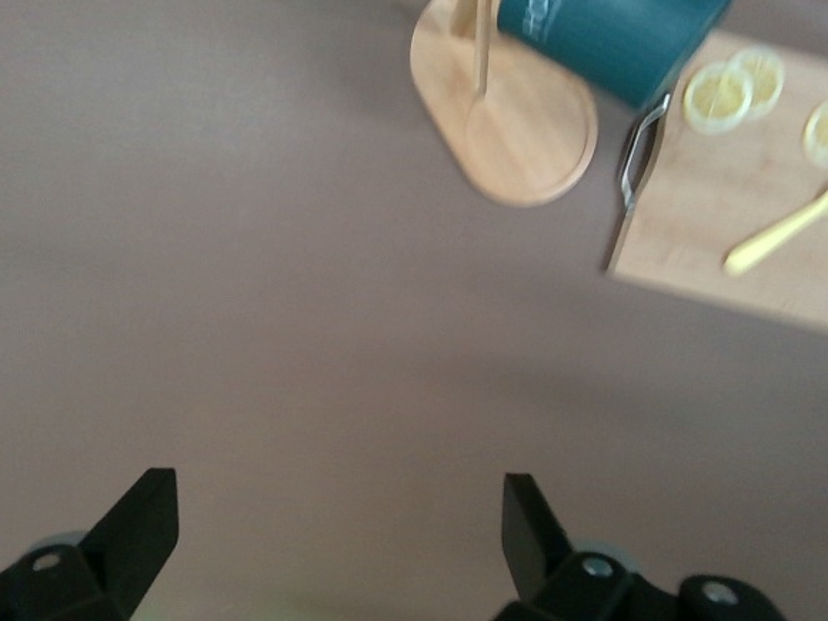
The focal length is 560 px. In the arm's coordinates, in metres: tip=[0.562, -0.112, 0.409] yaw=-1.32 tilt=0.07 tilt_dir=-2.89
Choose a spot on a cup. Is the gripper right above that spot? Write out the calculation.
Cup: pixel (623, 14)
Going straight down, the gripper lands at: (365, 294)
Gap right in the image: about 0.136 m
Gap up in the image: about 0.179 m
Image right, in the arm's axes = (cos(yaw), sin(yaw)) = (cos(-1.32), sin(-1.32)) = (0.248, -0.969)
Image up, in the arm's axes = (-sin(yaw), cos(yaw)) = (0.969, 0.248)
Move = gap right * image right + gap up * image up = 0.136 * (0.248, -0.969) + 0.179 * (0.969, 0.248) = (0.207, -0.087) m
Goal = tip + move = (0.562, -0.112) + (0.207, -0.087) = (0.769, -0.199) m
Distance to move = sqrt(0.207^2 + (-0.087)^2) = 0.225 m
Lined up (within 0.02 m)? 0.225 >= 0.02, so no
